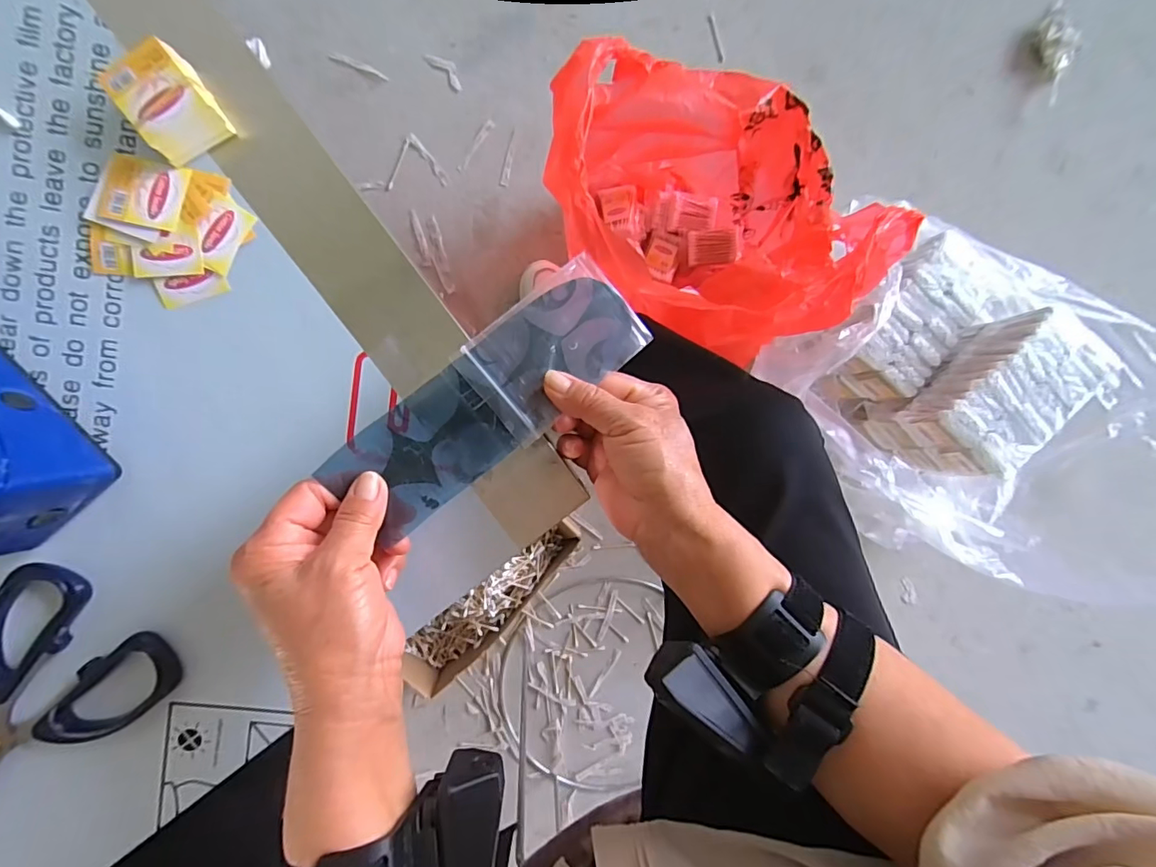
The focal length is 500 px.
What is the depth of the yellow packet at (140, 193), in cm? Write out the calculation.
Opposite edges: (98, 184), (182, 206)
Physical size ≈ 5.1 cm
Size in pixels = √((182 - 98)² + (206 - 184)²) = 87 px
Distance from the camera = focal length · physical size / size in pixels = 500 · 5.1 / 87 = 29.3 cm
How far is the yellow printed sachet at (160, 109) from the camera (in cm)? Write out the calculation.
Opposite edges: (126, 51), (206, 152)
Physical size ≈ 7.3 cm
Size in pixels = √((206 - 126)² + (152 - 51)²) = 129 px
Distance from the camera = focal length · physical size / size in pixels = 500 · 7.3 / 129 = 28.3 cm
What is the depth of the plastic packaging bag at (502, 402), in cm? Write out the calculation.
Opposite edges: (336, 496), (605, 279)
Physical size ≈ 20.0 cm
Size in pixels = √((605 - 336)² + (496 - 279)²) = 346 px
Distance from the camera = focal length · physical size / size in pixels = 500 · 20.0 / 346 = 28.9 cm
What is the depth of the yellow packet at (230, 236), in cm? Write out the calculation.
Opposite edges: (246, 209), (205, 270)
Physical size ≈ 4.4 cm
Size in pixels = √((246 - 205)² + (270 - 209)²) = 73 px
Distance from the camera = focal length · physical size / size in pixels = 500 · 4.4 / 73 = 30.1 cm
